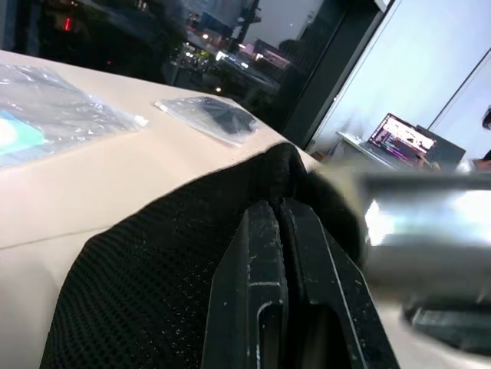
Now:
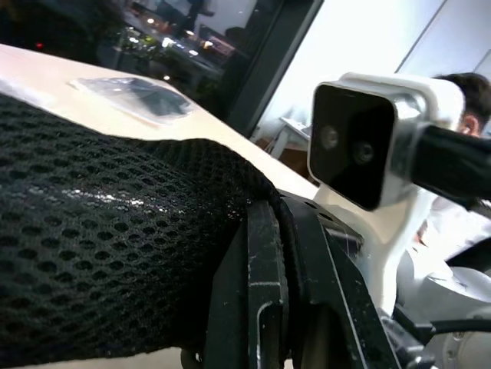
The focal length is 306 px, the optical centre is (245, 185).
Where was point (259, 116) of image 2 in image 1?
[315, 130]
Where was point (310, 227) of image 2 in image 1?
on the gripper
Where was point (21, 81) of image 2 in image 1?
[117, 106]
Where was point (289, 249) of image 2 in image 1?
on the gripper
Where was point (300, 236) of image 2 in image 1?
on the gripper
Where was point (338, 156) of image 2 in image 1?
out of view
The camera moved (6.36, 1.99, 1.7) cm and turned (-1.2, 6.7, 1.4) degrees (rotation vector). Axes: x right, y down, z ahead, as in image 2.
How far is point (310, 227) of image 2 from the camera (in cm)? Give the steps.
Match in image 1: it moves with the camera, so can't triangulate
Depth by eye ≈ 7.4 cm
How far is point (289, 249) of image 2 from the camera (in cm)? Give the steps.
Match in image 1: it moves with the camera, so can't triangulate
Depth by eye ≈ 6.9 cm
